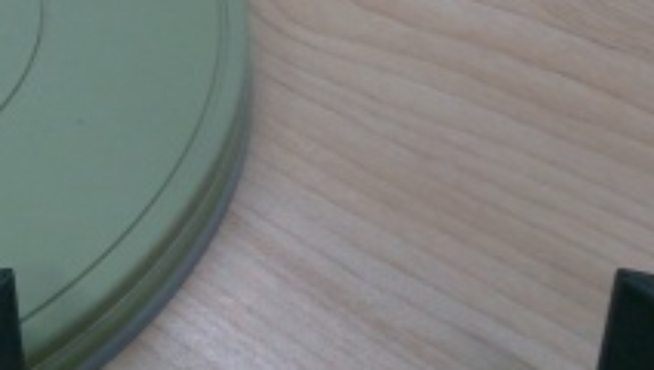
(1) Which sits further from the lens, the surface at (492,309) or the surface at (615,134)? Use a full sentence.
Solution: Of the two, the surface at (615,134) and the surface at (492,309), the farther is the surface at (615,134).
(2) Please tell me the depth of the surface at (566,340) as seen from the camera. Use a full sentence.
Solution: The distance from the camera to the surface at (566,340) is 0.121 metres.
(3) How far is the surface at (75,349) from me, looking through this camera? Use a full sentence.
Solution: From where the picture was taken, the surface at (75,349) is about 0.103 metres away.
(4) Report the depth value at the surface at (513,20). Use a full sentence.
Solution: The surface at (513,20) sits 0.163 metres from the camera.
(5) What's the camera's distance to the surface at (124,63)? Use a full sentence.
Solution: Relative to the camera, the surface at (124,63) sits at a depth of 0.128 metres.
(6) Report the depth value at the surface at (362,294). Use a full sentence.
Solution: The surface at (362,294) has a depth from the camera of 0.121 metres.
